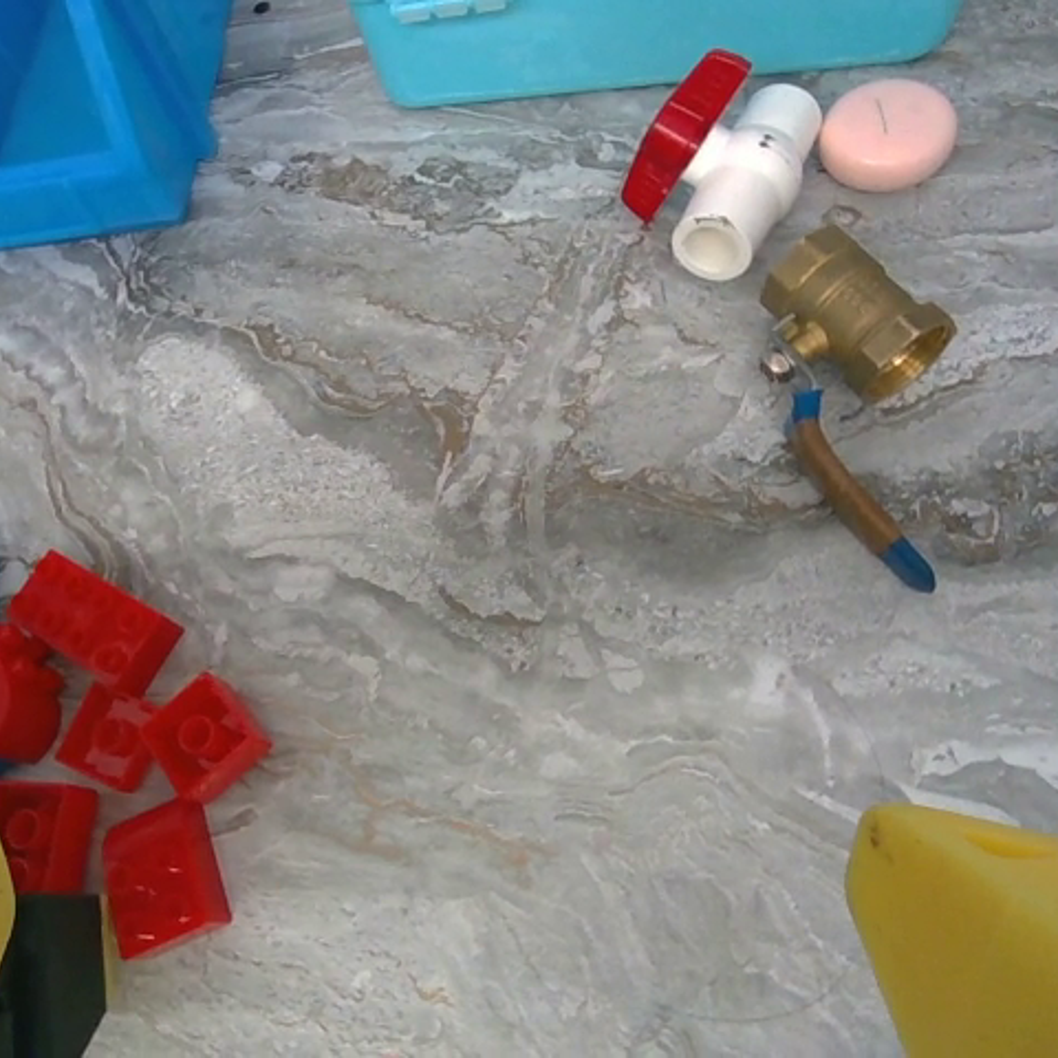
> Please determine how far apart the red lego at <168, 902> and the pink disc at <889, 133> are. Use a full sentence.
The distance of the red lego at <168, 902> from the pink disc at <889, 133> is about 38.4 cm.
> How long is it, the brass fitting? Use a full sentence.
Based on the photo, the length of the brass fitting is estimated at 6.2 cm.
